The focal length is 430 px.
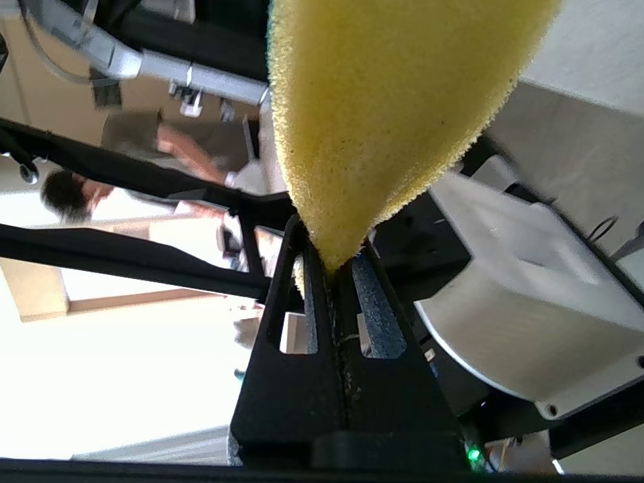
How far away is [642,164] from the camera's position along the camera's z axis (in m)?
1.323

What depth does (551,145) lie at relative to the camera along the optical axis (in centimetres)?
162.4

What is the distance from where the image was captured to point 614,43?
1.305ft

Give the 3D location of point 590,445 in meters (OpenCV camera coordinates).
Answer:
(0.249, 0.190, 0.422)

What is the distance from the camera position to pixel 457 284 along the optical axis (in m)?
0.291

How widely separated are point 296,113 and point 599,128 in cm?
165.6

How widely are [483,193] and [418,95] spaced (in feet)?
1.123

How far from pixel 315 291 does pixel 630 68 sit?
42.2 centimetres

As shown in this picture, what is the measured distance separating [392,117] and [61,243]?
0.175 metres

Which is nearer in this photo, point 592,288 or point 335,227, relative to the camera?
point 335,227

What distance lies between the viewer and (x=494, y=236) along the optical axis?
33.8 cm

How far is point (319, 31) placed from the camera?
0.078 metres

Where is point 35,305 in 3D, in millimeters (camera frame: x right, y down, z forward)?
(-2226, 498, 3140)

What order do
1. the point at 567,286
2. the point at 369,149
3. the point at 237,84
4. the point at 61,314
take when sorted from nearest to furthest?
the point at 369,149 < the point at 567,286 < the point at 237,84 < the point at 61,314

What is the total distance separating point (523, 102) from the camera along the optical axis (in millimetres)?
1733

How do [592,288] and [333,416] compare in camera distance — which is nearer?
[333,416]

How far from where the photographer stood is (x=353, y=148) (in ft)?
0.295
